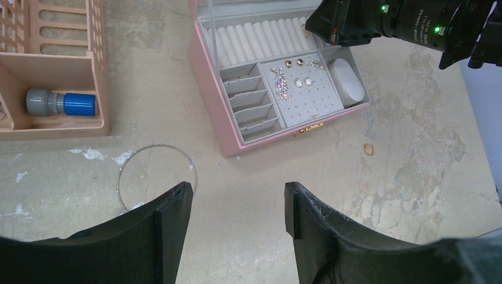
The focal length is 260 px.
* **range to the pink jewelry box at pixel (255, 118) from gripper tips (cm):** 19.5
